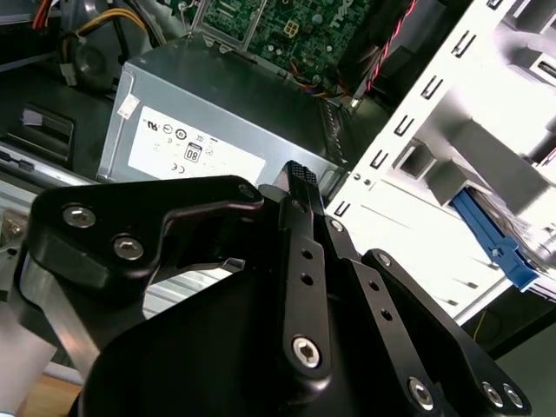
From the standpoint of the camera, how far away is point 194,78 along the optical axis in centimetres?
21.2

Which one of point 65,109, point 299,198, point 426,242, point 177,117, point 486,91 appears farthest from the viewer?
point 426,242

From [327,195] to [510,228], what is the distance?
0.601 feet

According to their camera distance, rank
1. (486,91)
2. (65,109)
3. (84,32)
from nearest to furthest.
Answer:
(84,32)
(65,109)
(486,91)

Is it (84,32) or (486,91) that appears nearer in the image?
(84,32)

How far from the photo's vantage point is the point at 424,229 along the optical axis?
1.399 feet

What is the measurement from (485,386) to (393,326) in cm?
2.5

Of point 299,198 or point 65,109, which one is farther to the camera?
point 65,109

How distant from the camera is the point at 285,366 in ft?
0.195

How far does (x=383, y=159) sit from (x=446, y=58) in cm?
5.7

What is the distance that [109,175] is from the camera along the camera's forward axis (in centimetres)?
22.2

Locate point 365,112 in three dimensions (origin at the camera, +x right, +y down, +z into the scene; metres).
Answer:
(0.069, -0.074, 0.267)

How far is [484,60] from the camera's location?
313 mm

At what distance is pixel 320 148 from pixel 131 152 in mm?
118

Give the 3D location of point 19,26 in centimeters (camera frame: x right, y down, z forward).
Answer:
(-19.6, -13.8, 25.9)

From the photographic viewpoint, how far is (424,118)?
0.176m

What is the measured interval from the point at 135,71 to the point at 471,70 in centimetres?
29.6

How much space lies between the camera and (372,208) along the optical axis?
0.413 m

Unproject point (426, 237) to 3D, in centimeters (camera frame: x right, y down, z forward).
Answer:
(19.0, 3.9, 43.3)

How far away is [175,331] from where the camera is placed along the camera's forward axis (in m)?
0.065

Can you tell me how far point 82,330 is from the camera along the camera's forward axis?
6.4 cm

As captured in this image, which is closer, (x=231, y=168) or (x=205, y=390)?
(x=205, y=390)
